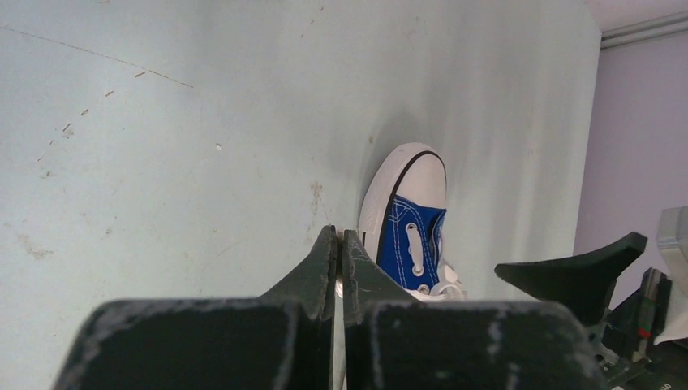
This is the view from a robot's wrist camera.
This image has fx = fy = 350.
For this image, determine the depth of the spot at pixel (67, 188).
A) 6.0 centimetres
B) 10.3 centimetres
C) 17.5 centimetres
C
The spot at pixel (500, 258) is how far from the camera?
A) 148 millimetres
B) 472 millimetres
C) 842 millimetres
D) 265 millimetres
B
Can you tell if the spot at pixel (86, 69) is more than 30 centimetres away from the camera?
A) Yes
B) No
B
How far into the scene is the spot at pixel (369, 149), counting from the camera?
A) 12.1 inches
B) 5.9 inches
A
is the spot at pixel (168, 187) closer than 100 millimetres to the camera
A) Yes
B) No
B
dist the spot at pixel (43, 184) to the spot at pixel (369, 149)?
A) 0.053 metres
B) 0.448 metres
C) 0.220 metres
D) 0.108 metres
C
